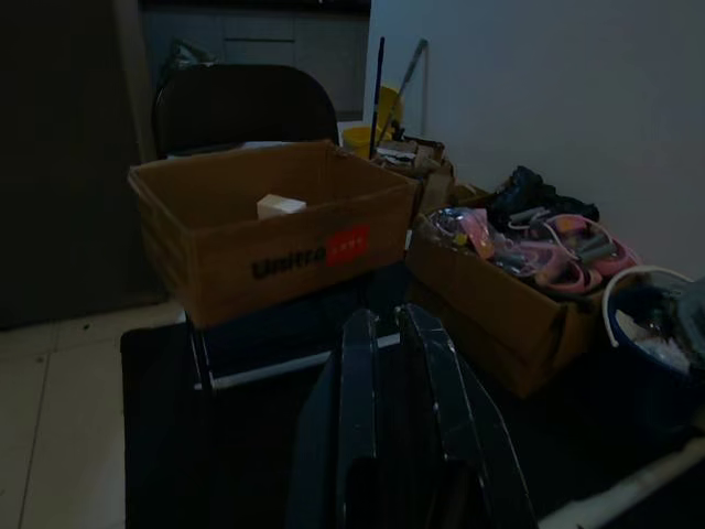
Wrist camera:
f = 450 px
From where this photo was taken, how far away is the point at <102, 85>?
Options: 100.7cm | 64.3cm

100.7cm

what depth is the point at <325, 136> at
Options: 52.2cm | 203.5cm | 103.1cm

103.1cm

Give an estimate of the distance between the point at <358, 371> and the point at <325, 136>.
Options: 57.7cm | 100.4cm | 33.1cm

100.4cm

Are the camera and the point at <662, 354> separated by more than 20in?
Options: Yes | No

Yes

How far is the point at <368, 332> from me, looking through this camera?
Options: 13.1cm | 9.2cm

9.2cm

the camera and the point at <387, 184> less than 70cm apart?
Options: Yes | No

No

